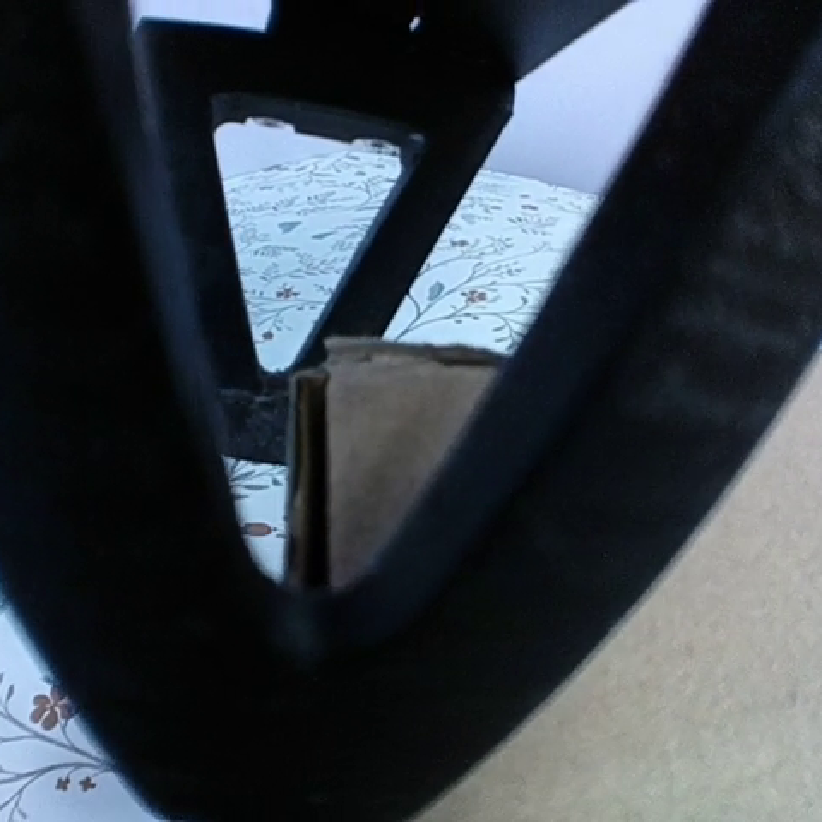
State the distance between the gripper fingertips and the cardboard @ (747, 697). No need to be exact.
Distance is 6 centimetres.

